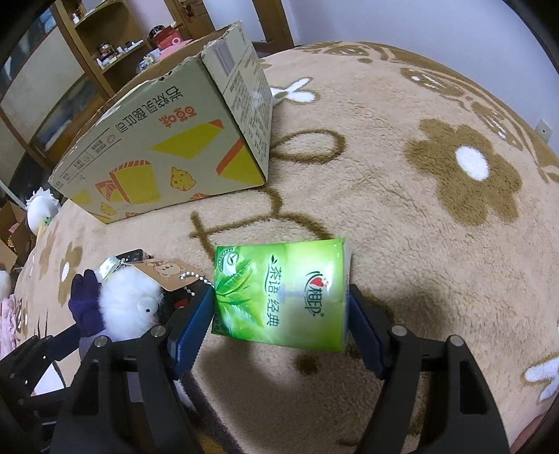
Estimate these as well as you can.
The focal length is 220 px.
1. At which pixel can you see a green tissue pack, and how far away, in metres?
(283, 293), 0.096 m
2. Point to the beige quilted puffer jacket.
This photo doesn't show any beige quilted puffer jacket.
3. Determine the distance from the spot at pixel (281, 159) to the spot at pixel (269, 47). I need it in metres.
around 2.087 m
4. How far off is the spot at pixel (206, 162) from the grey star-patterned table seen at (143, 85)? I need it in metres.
I don't see any grey star-patterned table in this image.
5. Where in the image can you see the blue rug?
This photo doesn't show any blue rug.
